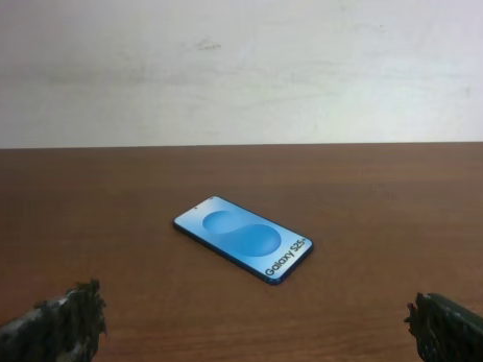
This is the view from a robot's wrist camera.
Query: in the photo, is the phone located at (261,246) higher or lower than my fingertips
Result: higher
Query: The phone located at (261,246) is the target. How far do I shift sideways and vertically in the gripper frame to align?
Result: 0.002 m to the left, 0.148 m down
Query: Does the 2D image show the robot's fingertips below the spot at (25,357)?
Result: no
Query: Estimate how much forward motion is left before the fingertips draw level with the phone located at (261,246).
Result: 0.235 m
